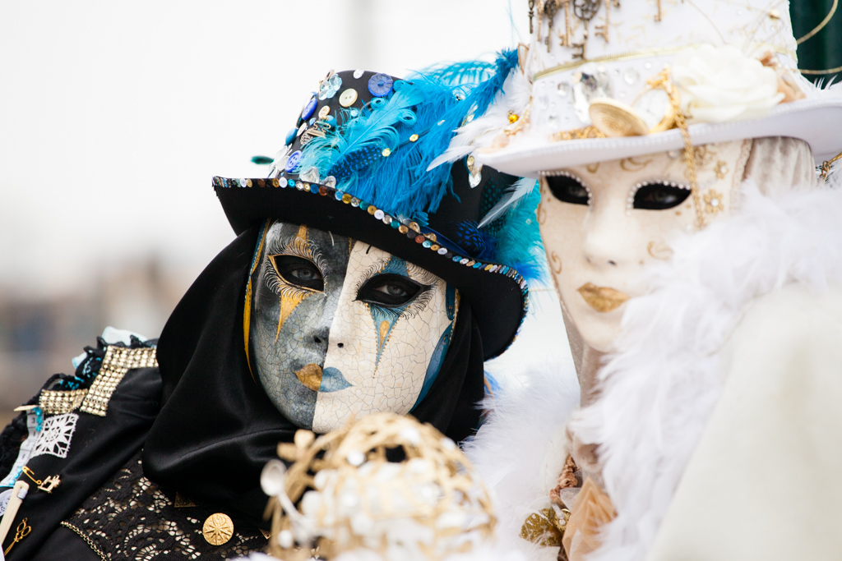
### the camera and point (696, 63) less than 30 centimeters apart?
No

